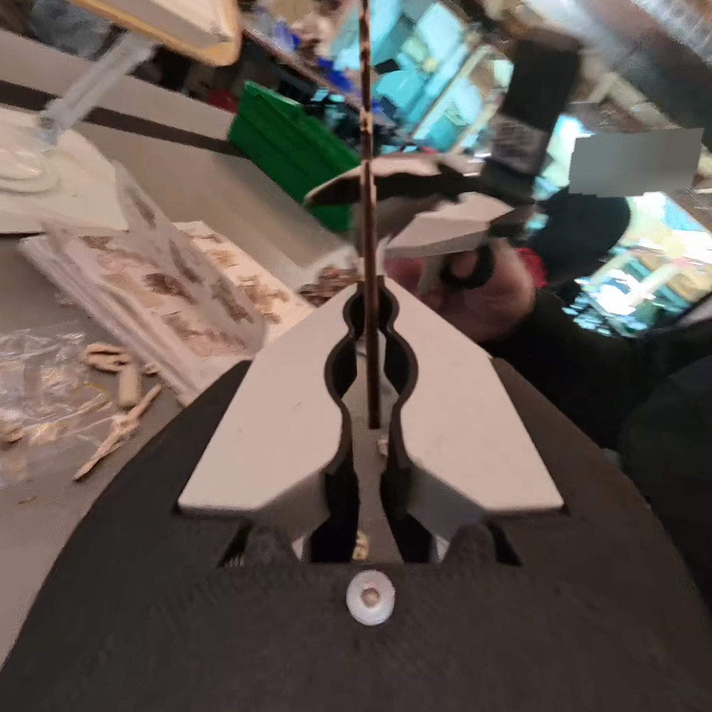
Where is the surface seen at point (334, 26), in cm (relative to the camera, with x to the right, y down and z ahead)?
(-15.8, -246.4, 271.9)

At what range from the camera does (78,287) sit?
0.280 metres

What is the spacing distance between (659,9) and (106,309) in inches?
172.36

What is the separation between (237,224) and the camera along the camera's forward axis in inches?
19.62

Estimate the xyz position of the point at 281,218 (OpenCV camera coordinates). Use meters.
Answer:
(-0.115, -0.221, 0.605)

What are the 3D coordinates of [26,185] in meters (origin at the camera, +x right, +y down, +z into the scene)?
(-0.258, -0.137, 0.310)

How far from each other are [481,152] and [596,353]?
23.0 cm

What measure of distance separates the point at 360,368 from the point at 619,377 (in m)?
0.260

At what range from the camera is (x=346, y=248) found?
0.697 meters

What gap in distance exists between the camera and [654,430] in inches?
11.77

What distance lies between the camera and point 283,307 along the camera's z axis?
0.396m

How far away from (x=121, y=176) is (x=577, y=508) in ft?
1.117

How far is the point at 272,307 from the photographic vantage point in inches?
15.25

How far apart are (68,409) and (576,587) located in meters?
0.254

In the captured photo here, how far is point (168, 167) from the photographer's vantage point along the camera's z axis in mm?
489

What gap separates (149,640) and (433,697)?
0.033 m

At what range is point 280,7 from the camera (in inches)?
89.26

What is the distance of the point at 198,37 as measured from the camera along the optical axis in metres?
0.305
